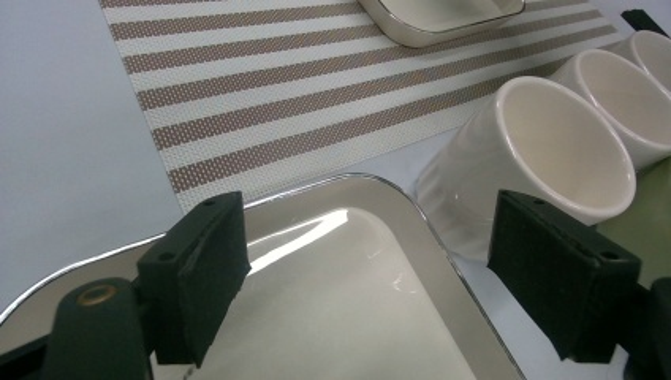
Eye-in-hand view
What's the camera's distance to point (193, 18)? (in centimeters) 19.2 cm
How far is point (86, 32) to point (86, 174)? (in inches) 3.2 in
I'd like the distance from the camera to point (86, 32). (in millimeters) 168 mm
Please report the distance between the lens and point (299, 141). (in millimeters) 177 mm
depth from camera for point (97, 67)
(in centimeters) 16.1 cm
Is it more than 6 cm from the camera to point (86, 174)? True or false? True
